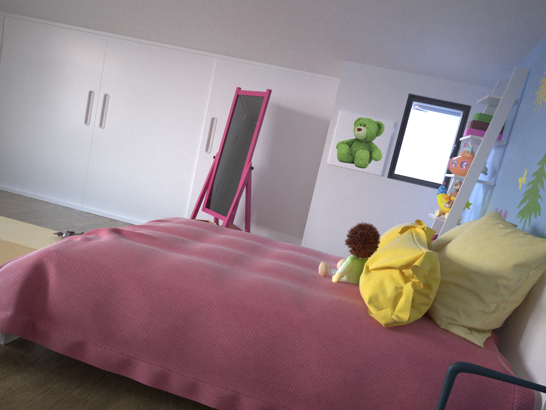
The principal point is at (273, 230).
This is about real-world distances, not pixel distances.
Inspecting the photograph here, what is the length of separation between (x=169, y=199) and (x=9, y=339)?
279cm

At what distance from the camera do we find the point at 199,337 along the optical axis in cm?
174

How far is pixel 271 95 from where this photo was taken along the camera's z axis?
4.33 metres

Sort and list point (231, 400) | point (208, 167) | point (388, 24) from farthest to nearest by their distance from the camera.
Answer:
point (208, 167)
point (388, 24)
point (231, 400)

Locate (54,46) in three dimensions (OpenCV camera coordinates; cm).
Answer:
(-217, -183, 468)

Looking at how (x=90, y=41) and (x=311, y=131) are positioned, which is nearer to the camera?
(x=311, y=131)

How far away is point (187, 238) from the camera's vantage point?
102 inches

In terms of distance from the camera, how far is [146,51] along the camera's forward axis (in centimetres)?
452

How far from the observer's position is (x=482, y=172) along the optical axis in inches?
124

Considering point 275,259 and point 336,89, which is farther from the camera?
point 336,89

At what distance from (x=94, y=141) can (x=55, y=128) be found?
0.44 metres

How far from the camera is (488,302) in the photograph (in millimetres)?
1848

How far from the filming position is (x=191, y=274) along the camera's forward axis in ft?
6.35

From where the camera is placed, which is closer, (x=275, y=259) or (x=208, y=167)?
(x=275, y=259)

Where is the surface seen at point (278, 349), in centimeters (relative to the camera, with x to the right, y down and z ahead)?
(2, 43, 171)

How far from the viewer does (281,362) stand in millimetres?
1695

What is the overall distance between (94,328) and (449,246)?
5.09 ft

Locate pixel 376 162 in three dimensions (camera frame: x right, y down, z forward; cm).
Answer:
(85, -56, 387)

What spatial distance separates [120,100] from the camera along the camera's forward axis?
463cm

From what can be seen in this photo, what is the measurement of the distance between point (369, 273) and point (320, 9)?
2.03 m

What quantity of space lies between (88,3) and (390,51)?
2567 millimetres

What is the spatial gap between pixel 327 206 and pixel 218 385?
251cm

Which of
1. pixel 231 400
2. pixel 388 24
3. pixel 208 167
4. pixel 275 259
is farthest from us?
pixel 208 167
